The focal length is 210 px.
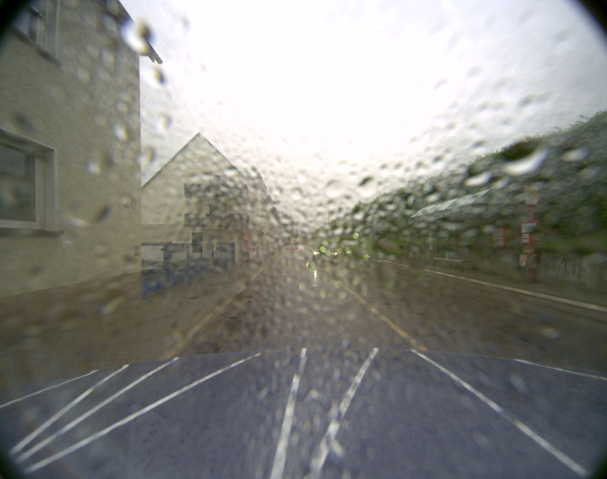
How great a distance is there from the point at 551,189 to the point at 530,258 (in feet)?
12.0

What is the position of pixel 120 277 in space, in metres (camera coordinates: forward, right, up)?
(4.89, -4.22, -0.81)

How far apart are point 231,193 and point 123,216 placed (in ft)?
51.3

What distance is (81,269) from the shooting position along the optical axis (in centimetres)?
399

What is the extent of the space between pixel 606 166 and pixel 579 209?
1383 mm

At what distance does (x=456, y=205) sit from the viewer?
8635 millimetres

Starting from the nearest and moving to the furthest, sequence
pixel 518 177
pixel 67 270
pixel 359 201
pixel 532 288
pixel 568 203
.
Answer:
pixel 67 270, pixel 532 288, pixel 568 203, pixel 518 177, pixel 359 201

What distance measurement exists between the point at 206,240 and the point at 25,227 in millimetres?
18925

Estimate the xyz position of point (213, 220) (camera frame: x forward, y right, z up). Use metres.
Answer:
(19.97, -8.56, 2.03)

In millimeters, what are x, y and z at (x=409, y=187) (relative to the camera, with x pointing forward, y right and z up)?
(15812, 7777, 4036)

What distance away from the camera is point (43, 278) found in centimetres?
337

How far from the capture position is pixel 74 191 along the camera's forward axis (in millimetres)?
3880

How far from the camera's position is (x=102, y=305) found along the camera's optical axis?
14.4ft

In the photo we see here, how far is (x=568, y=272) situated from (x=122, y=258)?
37.3ft

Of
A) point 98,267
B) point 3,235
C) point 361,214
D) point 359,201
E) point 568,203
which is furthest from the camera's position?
point 359,201

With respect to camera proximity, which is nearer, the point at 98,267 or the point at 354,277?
the point at 98,267

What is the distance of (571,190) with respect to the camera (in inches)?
292

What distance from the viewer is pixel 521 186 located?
8664 mm

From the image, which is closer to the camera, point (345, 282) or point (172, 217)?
point (345, 282)

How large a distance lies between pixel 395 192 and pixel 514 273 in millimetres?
11931

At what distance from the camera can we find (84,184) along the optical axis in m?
4.08

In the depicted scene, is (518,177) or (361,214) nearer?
(518,177)

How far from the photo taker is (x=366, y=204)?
1035 inches
